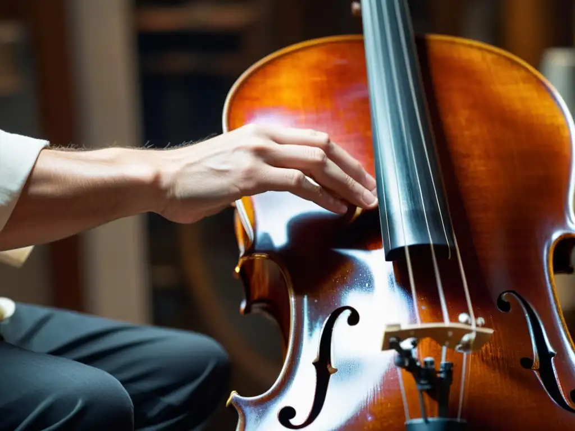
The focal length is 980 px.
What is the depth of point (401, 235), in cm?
95.6
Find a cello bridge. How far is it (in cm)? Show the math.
Location: (440, 335)
Edge pixels: (384, 333), (489, 336)
Apparent size = √((489 - 384)² + (336 - 333)²) = 105 px
Real size ≈ 9.0 cm
Depth = focal length · real size / apparent size = 980 · 9.0 / 105 = 84.0 cm
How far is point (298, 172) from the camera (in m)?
0.992
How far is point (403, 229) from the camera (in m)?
0.959
